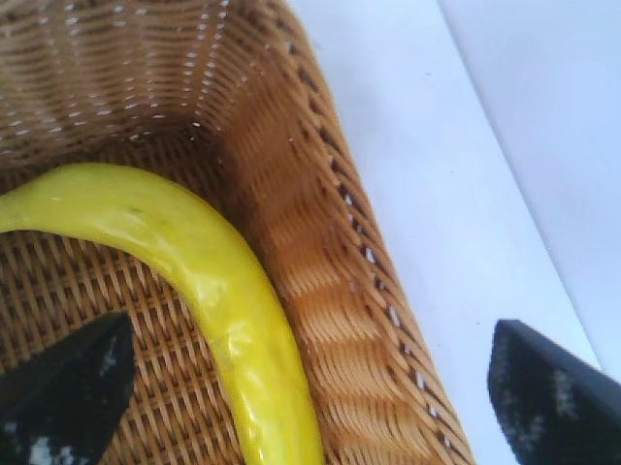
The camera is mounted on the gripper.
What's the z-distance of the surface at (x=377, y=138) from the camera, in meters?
0.343 meters.
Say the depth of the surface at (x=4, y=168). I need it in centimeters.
26.2 centimeters.
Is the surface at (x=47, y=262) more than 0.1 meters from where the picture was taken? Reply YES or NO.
YES.
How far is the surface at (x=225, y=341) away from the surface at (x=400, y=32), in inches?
10.0 inches.
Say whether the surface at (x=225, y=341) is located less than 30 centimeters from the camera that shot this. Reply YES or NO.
YES.
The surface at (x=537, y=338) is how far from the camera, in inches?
4.2 inches.
